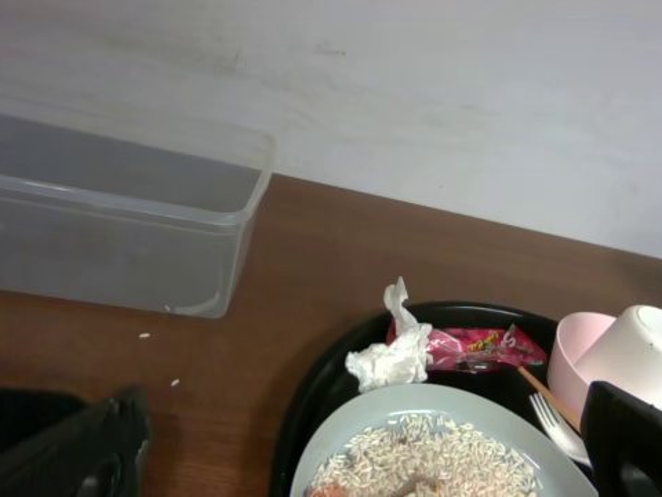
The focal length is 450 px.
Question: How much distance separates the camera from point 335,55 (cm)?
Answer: Approx. 53.9 cm.

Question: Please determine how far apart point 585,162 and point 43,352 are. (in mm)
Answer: Approx. 624 mm.

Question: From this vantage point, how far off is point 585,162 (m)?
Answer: Approx. 0.578 m.

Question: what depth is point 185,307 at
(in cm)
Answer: Approx. 34.6 cm.

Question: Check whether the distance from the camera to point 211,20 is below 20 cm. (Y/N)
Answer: N.

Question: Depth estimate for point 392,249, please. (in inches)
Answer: Approx. 20.0 in.

